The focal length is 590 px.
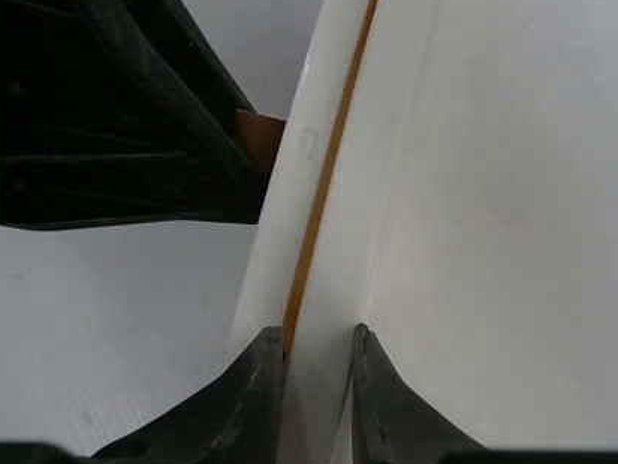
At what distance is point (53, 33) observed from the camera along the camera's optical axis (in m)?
0.141

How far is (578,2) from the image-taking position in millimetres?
167

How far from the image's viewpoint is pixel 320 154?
0.506 ft

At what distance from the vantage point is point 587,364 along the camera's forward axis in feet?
0.484

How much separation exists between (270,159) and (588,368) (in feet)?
0.364

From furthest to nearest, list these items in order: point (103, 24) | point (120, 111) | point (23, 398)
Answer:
point (23, 398), point (120, 111), point (103, 24)

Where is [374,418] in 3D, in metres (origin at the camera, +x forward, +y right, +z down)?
(0.086, 0.010, 0.028)

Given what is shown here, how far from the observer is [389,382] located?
10.2 centimetres

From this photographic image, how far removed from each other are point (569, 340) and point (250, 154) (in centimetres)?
10.8

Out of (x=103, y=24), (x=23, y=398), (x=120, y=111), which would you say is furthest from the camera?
(x=23, y=398)

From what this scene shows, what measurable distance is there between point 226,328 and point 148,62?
258 mm

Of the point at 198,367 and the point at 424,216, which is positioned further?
the point at 198,367

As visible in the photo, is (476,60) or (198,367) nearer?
(476,60)

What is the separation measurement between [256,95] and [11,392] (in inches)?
9.96

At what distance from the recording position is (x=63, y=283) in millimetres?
389

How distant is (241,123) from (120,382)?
24.6 centimetres

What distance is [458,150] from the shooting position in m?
0.159

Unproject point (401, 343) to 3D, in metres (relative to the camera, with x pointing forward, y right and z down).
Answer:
(0.149, 0.024, 0.029)

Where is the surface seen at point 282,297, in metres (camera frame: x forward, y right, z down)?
(0.145, -0.006, 0.016)

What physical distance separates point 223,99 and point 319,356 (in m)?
0.095

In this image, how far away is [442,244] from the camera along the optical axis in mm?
154

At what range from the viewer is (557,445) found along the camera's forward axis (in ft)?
0.473

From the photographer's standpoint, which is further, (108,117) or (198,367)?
(198,367)
